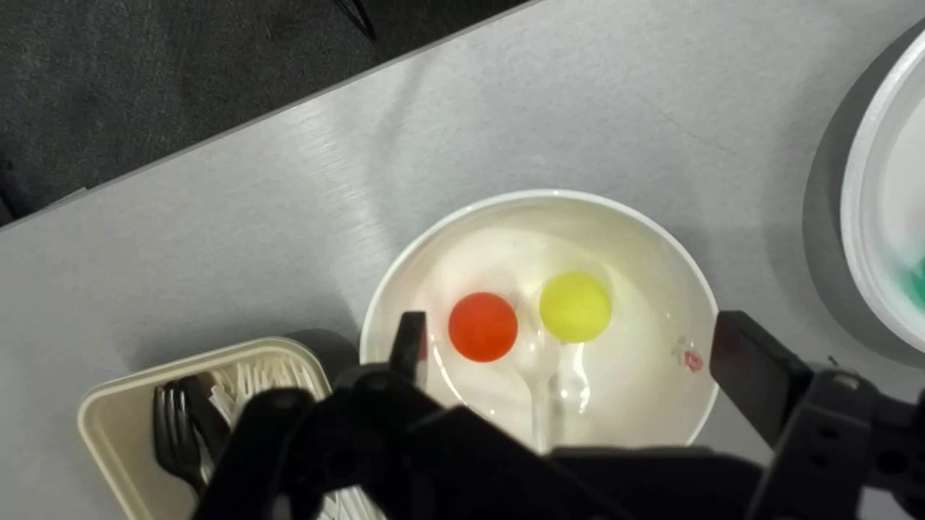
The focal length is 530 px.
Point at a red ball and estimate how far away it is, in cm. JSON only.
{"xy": [483, 327], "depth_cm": 29.4}
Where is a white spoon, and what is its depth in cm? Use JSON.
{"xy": [540, 405], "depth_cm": 30.8}
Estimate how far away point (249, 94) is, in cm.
103.3
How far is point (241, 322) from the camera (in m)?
0.34
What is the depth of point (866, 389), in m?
0.11
